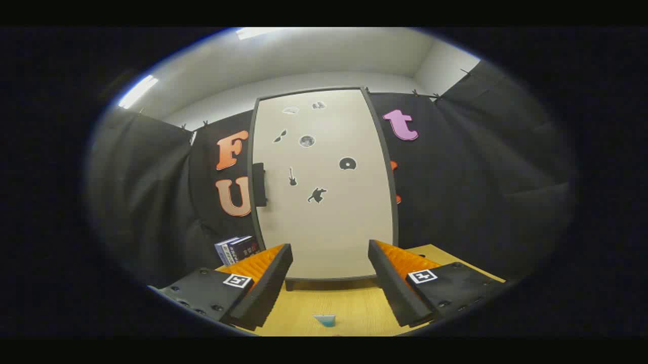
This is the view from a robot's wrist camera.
Operator: Range to the wooden table at (349, 303)? Measure in inches. Just the number.
Robot: 17.5
Operator: Find out if the dark handle at (259, 184) is farther than 8 inches from the camera
Answer yes or no.
Robot: Yes
Operator: I wonder if the spot at pixel (367, 280) is further away from the camera than the cabinet at (324, 187). Answer yes or no.
Robot: Yes
Operator: Please report the distance between the lens and the spot at pixel (270, 176). Measure in inches. Just the number.
Robot: 18.1
